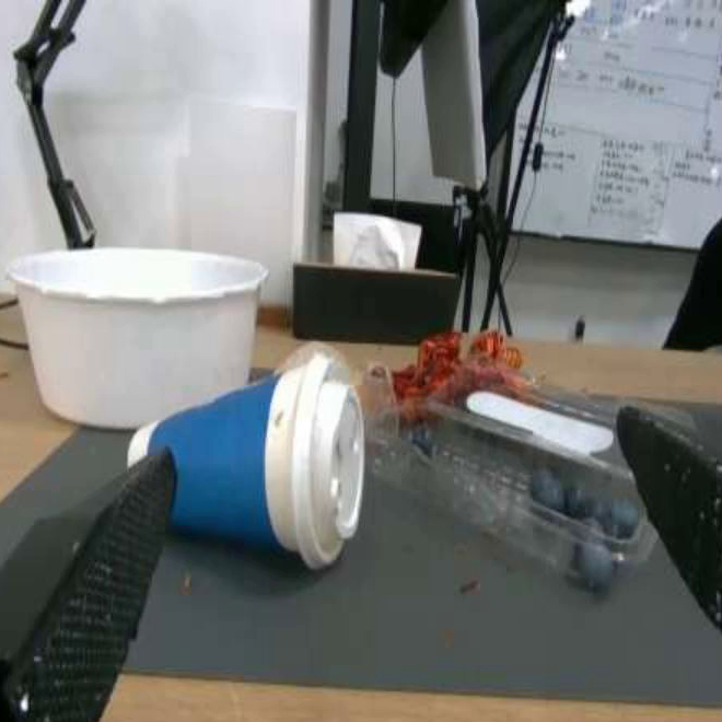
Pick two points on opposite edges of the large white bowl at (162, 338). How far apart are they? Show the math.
Actual size ≈ 18.1 cm
Endpoints: (27, 338), (253, 338)
Size in the image = 253 - 27 = 226 px
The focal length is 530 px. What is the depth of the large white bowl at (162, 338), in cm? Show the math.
Distance from the camera = focal length × actual size / size in the image = 530 × 18.1 / 226 = 42.4 cm
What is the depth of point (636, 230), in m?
2.569
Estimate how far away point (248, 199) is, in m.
0.753
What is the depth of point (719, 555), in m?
0.086
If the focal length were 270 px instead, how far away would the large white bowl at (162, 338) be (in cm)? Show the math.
Distance from the camera = focal length × actual size / size in the image = 270 × 18.1 / 226 = 21.6 cm
